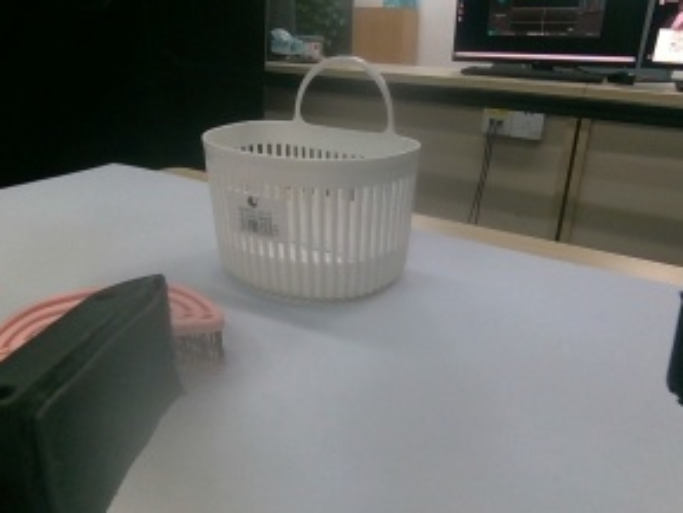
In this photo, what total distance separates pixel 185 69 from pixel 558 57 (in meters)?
1.166

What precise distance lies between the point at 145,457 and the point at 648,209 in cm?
146.3

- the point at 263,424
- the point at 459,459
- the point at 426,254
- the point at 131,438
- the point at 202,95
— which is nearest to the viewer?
the point at 131,438

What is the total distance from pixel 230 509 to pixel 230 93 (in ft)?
4.576

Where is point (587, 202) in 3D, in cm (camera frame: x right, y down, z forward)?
(70.3, -15.6, 142.6)

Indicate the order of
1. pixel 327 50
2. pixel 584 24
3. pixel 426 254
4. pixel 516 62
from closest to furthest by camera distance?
pixel 426 254
pixel 584 24
pixel 516 62
pixel 327 50

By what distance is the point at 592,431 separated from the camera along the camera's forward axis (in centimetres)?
23.6

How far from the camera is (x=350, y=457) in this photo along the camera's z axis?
22.5 centimetres

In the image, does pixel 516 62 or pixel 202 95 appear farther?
pixel 516 62

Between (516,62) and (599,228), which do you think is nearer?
(599,228)

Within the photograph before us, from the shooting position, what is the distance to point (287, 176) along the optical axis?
0.317 meters

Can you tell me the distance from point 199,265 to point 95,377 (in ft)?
1.161

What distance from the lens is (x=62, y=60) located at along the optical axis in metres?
1.066

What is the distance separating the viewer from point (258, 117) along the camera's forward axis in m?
1.573

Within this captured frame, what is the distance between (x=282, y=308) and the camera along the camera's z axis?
1.138 feet

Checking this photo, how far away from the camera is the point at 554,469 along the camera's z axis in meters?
0.216

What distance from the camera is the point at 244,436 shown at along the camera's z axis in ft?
0.782

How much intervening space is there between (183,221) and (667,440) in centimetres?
42.7

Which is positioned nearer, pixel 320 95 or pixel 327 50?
pixel 320 95

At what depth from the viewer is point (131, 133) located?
4.016 ft

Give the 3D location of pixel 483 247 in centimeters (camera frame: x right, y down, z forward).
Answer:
(12.4, -0.8, 44.3)

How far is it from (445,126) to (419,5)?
0.751 metres

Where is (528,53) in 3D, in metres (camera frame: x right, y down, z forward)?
(0.630, -0.685, 1.690)
